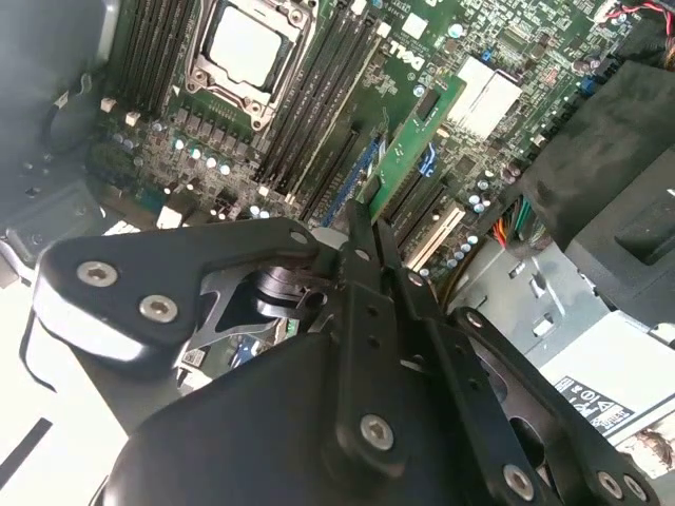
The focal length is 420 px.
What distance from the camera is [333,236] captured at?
140 millimetres

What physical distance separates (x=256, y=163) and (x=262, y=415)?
295 mm

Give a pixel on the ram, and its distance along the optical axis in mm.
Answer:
[417, 142], 157 mm

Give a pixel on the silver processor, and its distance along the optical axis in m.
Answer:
(244, 44), 0.290 m

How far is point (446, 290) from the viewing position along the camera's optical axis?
364 millimetres

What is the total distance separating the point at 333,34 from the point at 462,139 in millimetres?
119

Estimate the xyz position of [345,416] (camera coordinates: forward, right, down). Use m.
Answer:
(0.065, 0.001, 0.026)

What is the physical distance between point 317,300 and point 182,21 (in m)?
0.27

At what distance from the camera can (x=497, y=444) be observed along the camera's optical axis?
0.239 ft

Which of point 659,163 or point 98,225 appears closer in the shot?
point 659,163

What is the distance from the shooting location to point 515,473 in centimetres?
6.8

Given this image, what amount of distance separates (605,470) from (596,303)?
0.501ft

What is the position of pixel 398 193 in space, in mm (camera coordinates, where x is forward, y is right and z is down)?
(339, 50, -46)

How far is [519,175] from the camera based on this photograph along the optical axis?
31.1 centimetres

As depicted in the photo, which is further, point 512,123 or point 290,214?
point 290,214

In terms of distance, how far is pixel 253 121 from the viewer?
0.32 m

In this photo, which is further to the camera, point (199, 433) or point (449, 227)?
point (449, 227)

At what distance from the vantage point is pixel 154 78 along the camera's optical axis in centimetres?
31.4

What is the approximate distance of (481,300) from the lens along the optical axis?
0.32 meters
